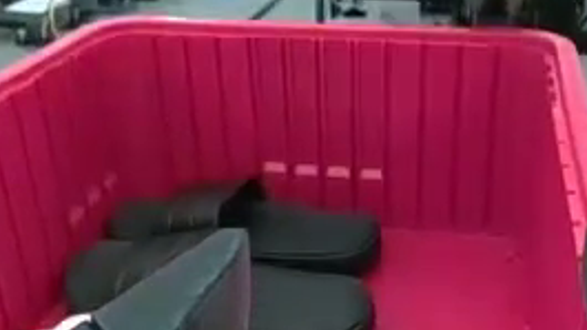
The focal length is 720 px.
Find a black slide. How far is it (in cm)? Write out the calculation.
Location: (313, 240)
Endpoints: (138, 201), (378, 242)
Span in the image = √((378 − 138)² + (242 − 201)²) = 243 px
True span ≈ 23.8 cm
Distance from the camera = focal length × true span / span in the image = 720 × 23.8 / 243 = 70.5 cm
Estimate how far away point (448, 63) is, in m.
0.644
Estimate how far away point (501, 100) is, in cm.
64.4
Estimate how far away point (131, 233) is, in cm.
65.0
